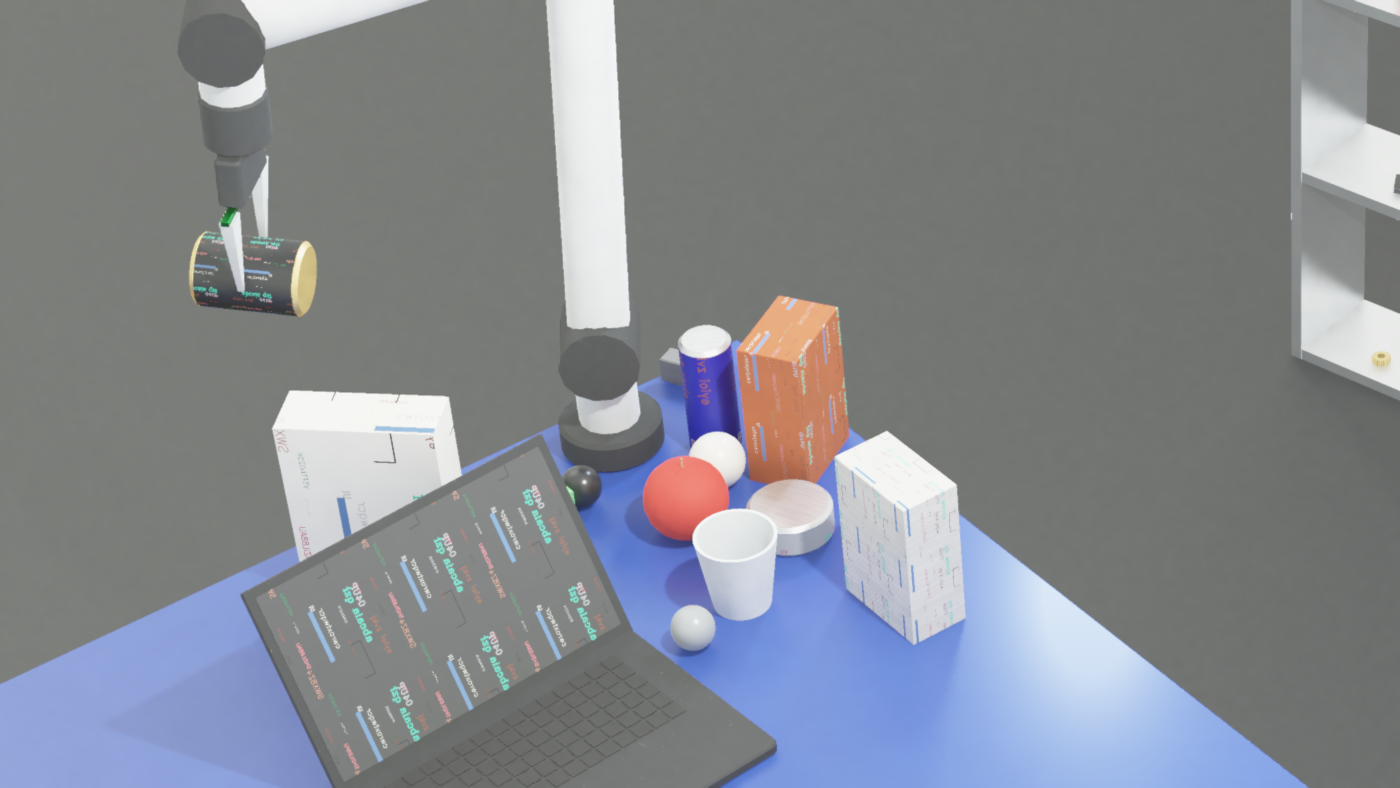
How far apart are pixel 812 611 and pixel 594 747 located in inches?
10.88

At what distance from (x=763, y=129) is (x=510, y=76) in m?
0.474

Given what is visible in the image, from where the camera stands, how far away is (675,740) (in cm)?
337.0

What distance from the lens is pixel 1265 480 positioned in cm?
504.6

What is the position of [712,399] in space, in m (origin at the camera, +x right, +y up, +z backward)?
(0.012, -0.005, -3.678)

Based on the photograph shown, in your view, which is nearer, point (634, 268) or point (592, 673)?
point (592, 673)

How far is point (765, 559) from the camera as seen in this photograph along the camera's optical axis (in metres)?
3.475

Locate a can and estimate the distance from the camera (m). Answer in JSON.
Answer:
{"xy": [796, 515], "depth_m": 3.583}

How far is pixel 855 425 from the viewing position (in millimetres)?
5236

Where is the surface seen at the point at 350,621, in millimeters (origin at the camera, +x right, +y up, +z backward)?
(-319, -208, -3370)

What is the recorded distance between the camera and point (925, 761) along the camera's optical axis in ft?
10.934

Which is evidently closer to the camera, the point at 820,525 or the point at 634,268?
the point at 820,525

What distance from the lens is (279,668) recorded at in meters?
3.335

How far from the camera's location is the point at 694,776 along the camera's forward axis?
10.918 feet

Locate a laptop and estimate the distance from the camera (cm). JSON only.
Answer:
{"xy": [488, 651], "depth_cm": 343.2}

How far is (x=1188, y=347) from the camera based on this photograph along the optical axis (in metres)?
5.311

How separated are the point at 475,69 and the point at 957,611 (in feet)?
9.261

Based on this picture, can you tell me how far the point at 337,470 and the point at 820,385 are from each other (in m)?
0.486
